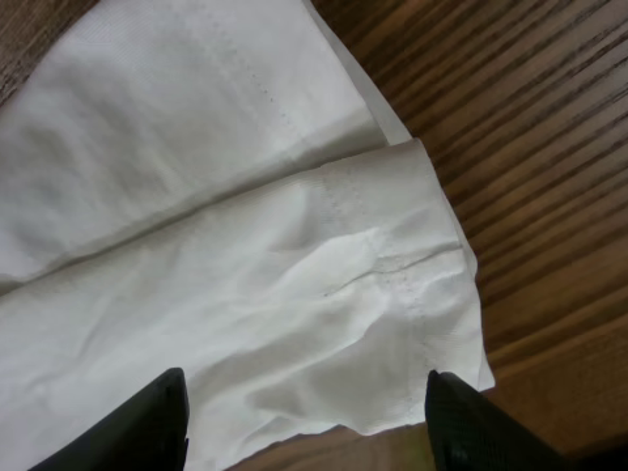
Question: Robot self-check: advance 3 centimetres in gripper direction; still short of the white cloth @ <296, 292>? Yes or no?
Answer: Yes.

